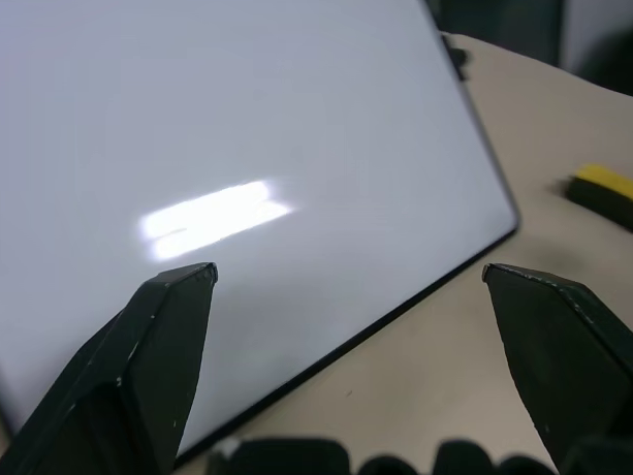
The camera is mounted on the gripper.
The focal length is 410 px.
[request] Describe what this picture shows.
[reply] Two dark gripper fingers hover above a pale tabletop that holds a glossy white board with a dark edge and, off to the right, a yellow and black object that looks like an eraser.
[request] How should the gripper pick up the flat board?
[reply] It should grip the board by its edge, since its broad face is flat and smooth, and lift it slowly to keep it from slipping.
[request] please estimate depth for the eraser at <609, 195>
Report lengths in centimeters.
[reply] ~30.0 cm
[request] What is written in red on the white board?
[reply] Nothing appears to be written on the white board; it looks blank apart from a bright reflection.
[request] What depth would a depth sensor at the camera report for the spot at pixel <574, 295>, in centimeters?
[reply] ~7.2 cm
